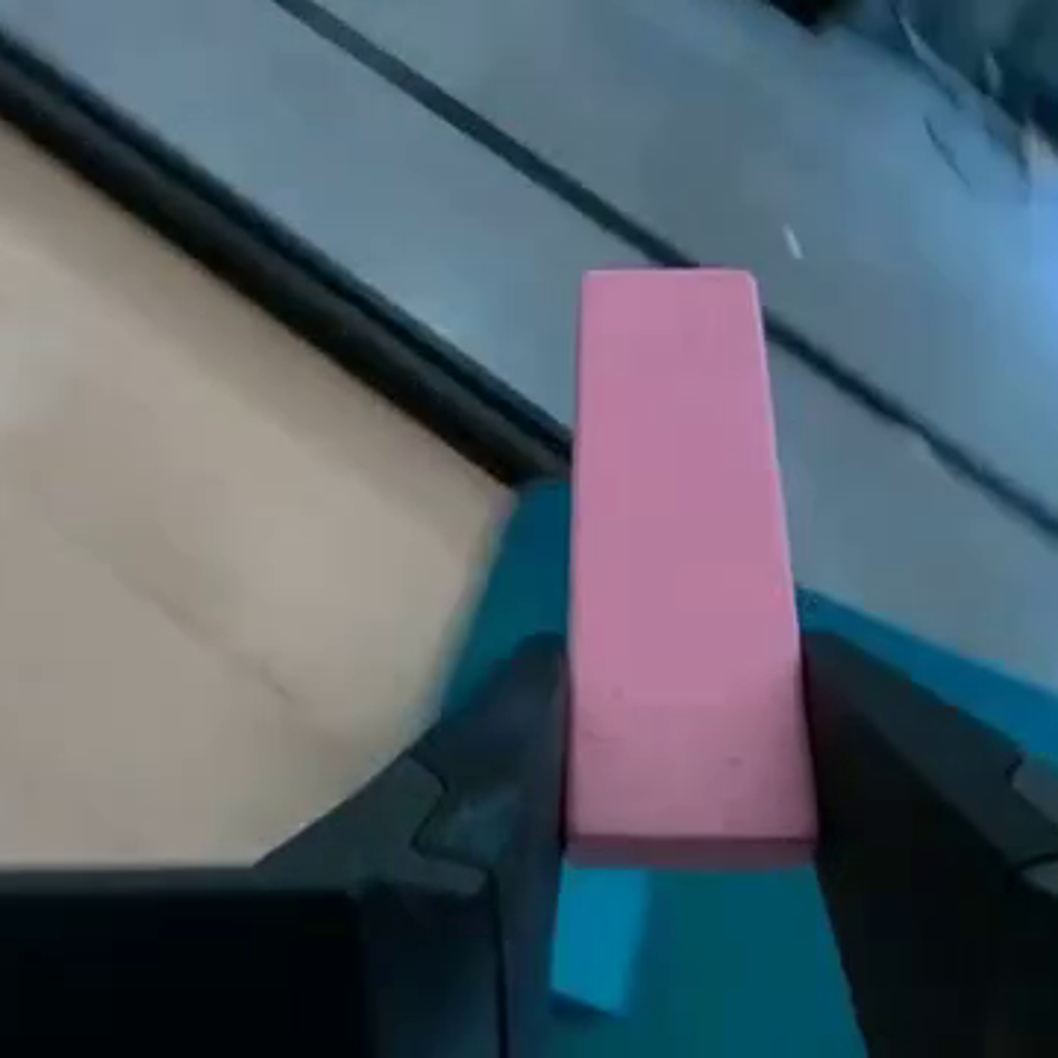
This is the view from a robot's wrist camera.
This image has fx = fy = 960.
[INFO] the pink block aperture needed: 0.9 in.
[INFO] the pink block camera depth: 3.7 in.
